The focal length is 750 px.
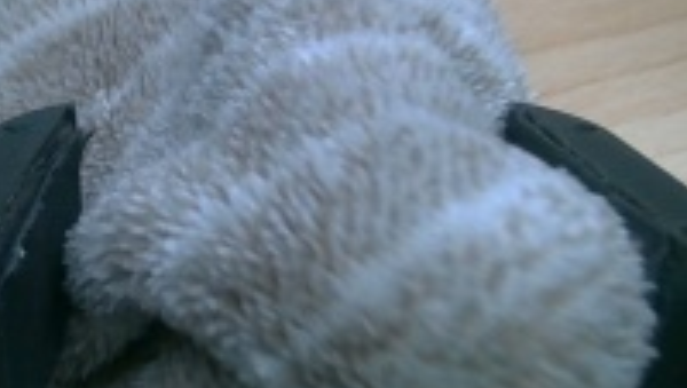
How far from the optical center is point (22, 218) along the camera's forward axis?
0.073m

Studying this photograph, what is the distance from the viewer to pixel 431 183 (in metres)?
0.077

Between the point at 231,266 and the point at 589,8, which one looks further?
the point at 589,8

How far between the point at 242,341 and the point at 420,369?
0.054 ft

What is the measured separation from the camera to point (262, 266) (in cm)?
7.3

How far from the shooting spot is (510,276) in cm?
7.3

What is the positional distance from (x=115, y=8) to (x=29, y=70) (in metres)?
0.016

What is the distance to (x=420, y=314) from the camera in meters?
0.071

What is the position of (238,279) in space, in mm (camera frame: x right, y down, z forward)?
(-10, 8, 73)

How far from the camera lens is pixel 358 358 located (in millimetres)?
71

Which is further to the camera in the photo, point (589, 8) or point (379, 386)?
point (589, 8)

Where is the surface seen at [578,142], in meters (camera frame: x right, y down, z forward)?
(0.027, -0.006, 0.095)

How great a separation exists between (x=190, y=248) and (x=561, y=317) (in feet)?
0.116

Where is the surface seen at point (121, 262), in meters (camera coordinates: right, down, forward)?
(-0.024, 0.007, 0.078)

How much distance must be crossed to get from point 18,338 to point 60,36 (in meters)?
0.056

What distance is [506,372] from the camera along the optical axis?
0.073 m

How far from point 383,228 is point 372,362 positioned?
0.012 meters

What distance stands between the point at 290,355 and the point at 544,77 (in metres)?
0.117

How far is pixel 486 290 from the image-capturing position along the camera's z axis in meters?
0.073

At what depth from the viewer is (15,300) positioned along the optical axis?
6.9cm
